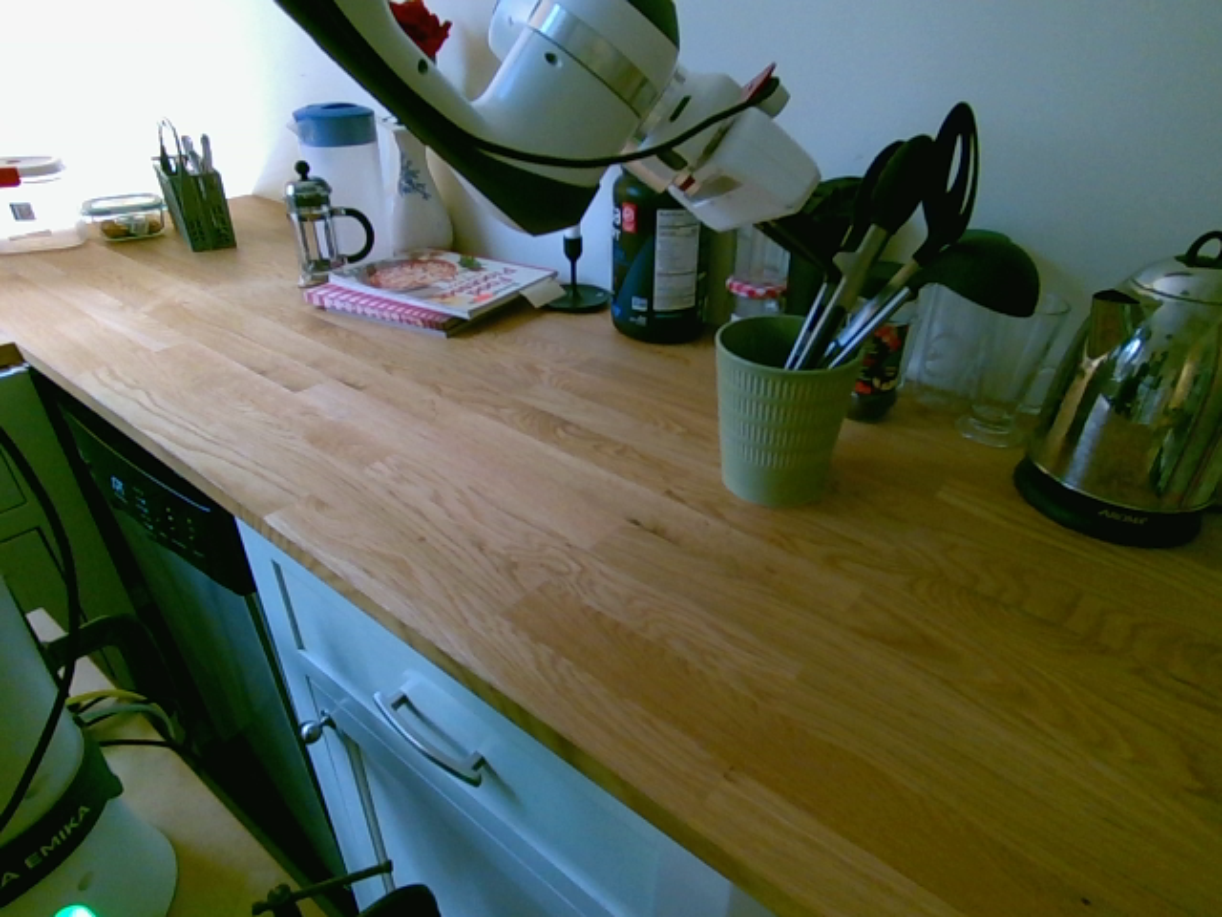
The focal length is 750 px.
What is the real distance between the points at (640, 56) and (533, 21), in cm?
7.3
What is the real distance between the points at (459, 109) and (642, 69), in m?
0.121
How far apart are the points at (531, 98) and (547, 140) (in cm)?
2.6
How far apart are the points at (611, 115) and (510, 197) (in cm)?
8.4
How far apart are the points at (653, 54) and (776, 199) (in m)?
0.130
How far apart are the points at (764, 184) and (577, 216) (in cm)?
13.4
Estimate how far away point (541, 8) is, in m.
0.474
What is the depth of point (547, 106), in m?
0.471
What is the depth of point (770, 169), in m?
0.526
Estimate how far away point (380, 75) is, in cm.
41.1
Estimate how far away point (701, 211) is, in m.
0.687
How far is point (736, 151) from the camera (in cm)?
52.5
